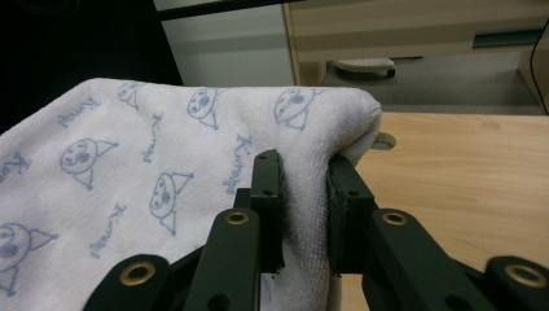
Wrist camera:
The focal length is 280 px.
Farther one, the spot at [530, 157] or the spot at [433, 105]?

The spot at [433, 105]

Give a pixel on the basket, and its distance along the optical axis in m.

Not in this picture

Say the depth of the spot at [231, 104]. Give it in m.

0.127 m

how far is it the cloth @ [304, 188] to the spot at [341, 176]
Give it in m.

0.012 m

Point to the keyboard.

Not visible

